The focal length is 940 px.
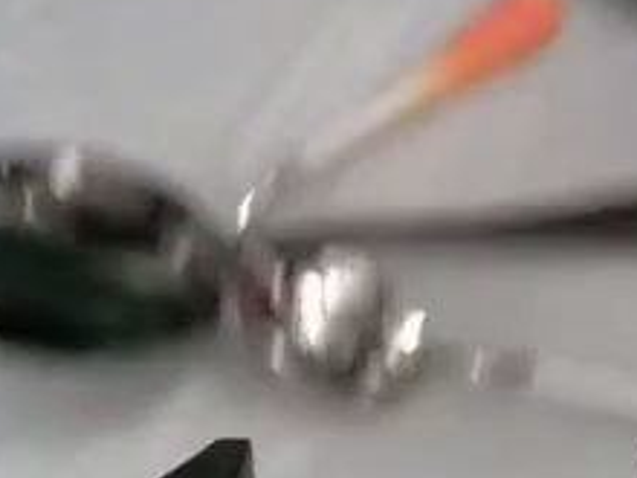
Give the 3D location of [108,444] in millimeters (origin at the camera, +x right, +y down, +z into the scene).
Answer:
(-42, 42, 189)

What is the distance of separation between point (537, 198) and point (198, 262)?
0.335ft

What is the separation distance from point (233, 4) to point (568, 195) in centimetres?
10.5

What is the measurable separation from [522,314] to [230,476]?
148 mm

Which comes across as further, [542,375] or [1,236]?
[542,375]

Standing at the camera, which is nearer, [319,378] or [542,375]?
[319,378]

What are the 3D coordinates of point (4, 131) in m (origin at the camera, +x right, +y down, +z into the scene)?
(-0.073, -0.025, 0.225)

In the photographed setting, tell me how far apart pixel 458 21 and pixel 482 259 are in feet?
0.270

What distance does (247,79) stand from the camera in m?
0.251

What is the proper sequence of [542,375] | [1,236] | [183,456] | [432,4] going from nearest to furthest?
[1,236], [183,456], [542,375], [432,4]

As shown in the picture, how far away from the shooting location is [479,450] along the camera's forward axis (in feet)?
0.675

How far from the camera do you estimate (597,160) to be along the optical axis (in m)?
0.262

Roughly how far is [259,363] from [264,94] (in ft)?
0.256

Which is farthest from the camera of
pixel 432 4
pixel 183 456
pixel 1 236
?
pixel 432 4

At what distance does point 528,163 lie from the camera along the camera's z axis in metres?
0.257

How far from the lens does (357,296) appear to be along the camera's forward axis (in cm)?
20.1

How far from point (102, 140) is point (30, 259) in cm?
6.5

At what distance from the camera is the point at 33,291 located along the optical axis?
0.558 ft

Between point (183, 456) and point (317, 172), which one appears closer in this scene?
point (183, 456)

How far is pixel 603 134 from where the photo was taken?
269 millimetres

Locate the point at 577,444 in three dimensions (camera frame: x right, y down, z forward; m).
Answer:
(0.060, 0.048, 0.212)

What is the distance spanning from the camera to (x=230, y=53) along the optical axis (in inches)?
9.99

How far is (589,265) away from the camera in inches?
9.54
